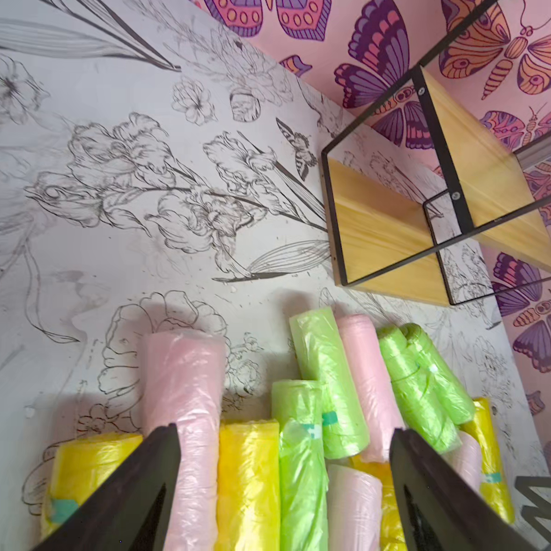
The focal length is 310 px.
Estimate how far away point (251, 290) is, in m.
0.33
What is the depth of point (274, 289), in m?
0.35
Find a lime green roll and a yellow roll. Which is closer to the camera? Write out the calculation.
Lime green roll: pixel (450, 391), depth ≈ 40.9 cm
Yellow roll: pixel (248, 486), depth ≈ 21.5 cm
Compare the depths: 21.5 < 40.9
Closer to the camera: yellow roll
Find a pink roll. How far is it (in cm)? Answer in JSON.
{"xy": [371, 375], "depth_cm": 33.3}
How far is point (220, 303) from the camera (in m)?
0.30
